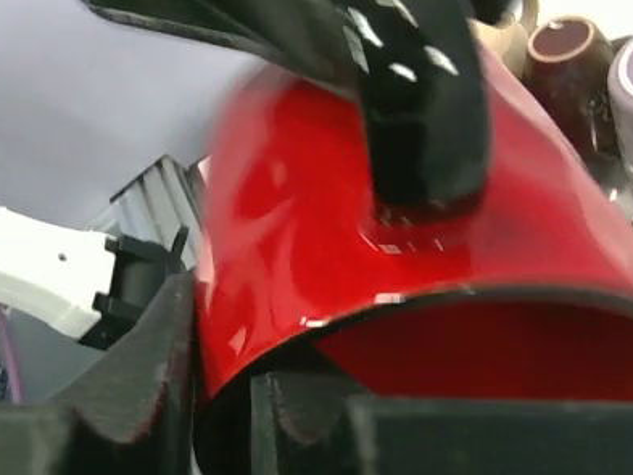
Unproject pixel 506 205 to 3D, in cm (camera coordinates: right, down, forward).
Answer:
(2.9, -0.5, 10.2)

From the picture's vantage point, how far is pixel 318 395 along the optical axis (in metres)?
0.08

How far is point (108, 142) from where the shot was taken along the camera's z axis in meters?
0.71

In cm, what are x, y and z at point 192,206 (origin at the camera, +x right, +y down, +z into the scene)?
(-13.4, -3.3, 67.6)

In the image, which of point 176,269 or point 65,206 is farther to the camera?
point 65,206

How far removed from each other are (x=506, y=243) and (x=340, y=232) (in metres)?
0.02

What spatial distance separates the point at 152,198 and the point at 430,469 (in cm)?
71.5

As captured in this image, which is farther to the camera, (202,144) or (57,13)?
(202,144)

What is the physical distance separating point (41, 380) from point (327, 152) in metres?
0.61

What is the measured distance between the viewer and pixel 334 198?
0.351 feet

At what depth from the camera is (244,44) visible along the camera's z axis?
0.352 ft

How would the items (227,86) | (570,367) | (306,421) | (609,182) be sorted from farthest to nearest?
(227,86)
(609,182)
(570,367)
(306,421)

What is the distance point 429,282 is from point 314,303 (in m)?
0.02

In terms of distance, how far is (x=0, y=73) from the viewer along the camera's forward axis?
600 mm

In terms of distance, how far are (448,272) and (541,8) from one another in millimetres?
553

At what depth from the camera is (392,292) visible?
92 millimetres

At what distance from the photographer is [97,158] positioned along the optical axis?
2.338ft

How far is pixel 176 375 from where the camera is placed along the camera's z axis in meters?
0.09

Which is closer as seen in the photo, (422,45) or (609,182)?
(422,45)

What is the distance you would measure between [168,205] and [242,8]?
617 millimetres

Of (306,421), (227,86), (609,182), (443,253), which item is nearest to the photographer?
(306,421)

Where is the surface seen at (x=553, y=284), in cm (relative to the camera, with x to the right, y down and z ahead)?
(3.3, 0.6, 9.3)

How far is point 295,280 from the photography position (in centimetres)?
10.0
